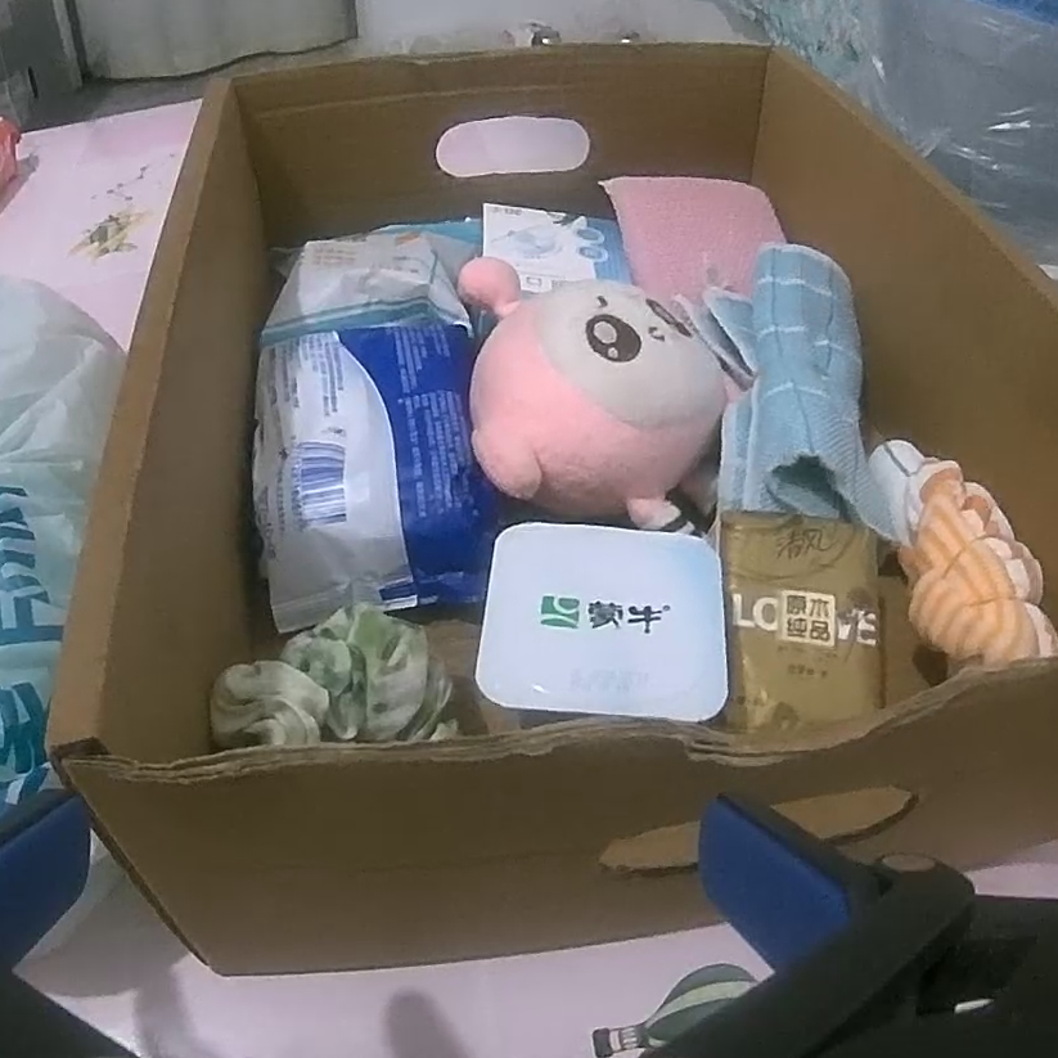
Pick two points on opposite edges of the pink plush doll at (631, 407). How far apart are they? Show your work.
Real size ≈ 8.7 cm
Edges: (473, 376), (717, 425)
Apparent size = sqrt((717 - 473)^2 + (425 - 376)^2) = 249 px
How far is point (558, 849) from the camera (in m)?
0.211
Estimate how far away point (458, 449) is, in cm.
31.9
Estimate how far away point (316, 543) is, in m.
0.314
